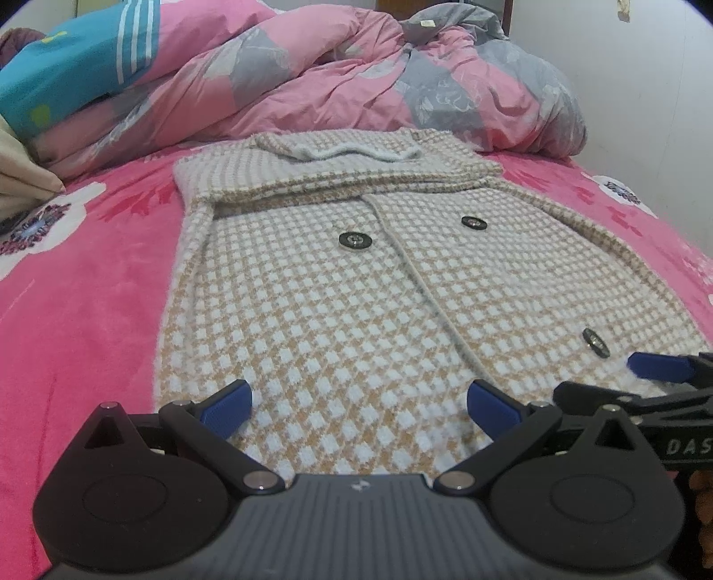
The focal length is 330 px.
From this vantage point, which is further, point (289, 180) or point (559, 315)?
point (289, 180)

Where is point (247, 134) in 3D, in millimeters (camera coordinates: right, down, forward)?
(-211, -325, 549)

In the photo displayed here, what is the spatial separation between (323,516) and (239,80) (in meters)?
0.661

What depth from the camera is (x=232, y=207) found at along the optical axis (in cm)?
30.9

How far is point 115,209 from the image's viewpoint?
33.0cm

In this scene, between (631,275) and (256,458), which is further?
(631,275)

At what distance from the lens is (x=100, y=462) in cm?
5.2

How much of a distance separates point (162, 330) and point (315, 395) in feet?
0.301

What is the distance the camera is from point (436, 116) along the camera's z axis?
54.1 cm

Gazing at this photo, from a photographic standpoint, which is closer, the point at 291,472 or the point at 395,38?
the point at 291,472

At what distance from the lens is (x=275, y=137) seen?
427 millimetres

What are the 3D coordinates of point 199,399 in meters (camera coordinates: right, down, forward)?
(-0.078, 0.046, 0.147)

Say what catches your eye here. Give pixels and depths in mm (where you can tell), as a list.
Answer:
- white wall (646, 89)
- pink floral bedsheet (80, 286): 214 mm
- tan-and-white checked knit cardigan (339, 286): 226 mm
- crumpled pink-and-grey duvet (339, 76): 573 mm

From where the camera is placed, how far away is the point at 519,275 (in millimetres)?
253

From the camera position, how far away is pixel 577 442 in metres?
0.065

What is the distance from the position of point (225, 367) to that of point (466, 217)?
10.71 inches

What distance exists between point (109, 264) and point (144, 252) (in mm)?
37

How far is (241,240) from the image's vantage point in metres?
0.261
